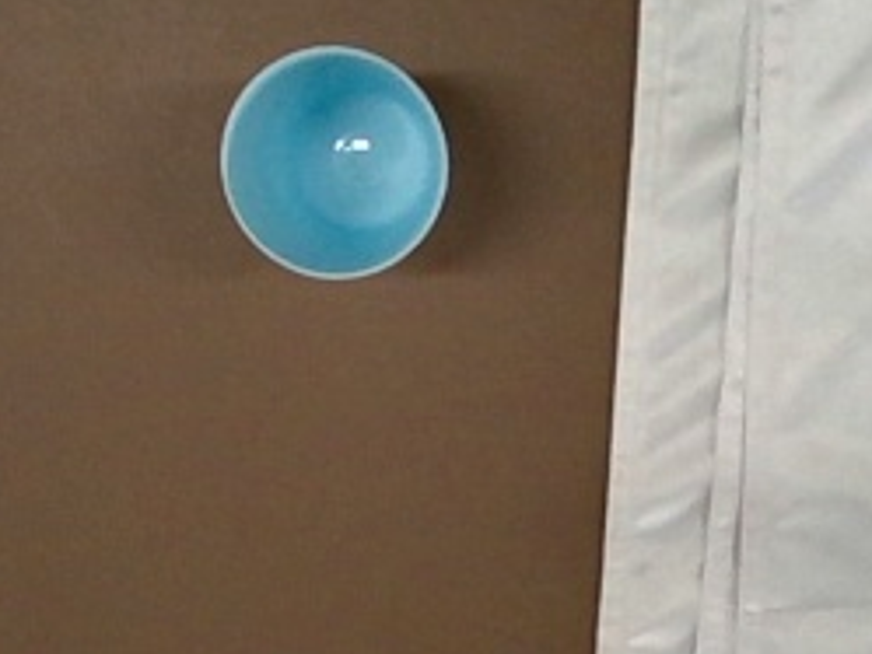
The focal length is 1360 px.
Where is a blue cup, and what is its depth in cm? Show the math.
Position in the image: (334, 145)
Endpoints: (334, 47), (334, 278)
Span in pixels = 278 - 47 = 231 px
True span ≈ 7.9 cm
Depth = focal length · true span / span in pixels = 1360 · 7.9 / 231 = 46.5 cm
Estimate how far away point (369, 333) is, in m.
0.543
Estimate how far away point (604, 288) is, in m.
0.533
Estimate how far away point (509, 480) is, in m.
0.553
